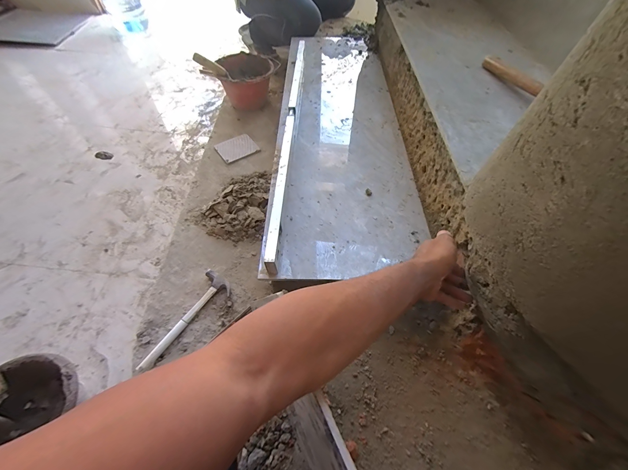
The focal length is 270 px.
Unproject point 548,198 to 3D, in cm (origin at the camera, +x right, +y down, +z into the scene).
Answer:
(23.2, -3.6, 26.6)

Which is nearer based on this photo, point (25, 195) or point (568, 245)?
point (568, 245)

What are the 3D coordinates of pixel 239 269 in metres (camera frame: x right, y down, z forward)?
(-0.215, 0.100, 0.783)

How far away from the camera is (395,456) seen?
1.388ft

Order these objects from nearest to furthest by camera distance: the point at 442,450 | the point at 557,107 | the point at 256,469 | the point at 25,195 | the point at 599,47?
the point at 599,47
the point at 557,107
the point at 442,450
the point at 256,469
the point at 25,195

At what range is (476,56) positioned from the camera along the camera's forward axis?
2.324 feet

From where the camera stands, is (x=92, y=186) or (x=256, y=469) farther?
(x=92, y=186)

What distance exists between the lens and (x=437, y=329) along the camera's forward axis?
0.53m

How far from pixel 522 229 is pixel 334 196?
408 millimetres

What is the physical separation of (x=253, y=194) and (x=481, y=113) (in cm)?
64.2

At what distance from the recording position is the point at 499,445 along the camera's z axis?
0.43m

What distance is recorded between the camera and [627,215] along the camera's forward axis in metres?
0.21

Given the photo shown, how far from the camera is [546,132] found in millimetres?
264

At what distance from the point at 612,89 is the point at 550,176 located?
78 mm

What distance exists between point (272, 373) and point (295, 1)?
1.38m

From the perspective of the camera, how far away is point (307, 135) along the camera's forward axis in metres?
0.78

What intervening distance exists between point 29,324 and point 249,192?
77.9cm

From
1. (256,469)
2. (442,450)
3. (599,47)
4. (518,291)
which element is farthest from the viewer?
(256,469)

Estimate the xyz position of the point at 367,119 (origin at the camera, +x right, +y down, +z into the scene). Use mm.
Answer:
(167, -358, 836)

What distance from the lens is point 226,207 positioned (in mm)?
855

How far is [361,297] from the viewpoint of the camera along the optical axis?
0.30m

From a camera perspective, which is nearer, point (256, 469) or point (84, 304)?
point (256, 469)

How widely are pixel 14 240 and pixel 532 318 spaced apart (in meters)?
1.50
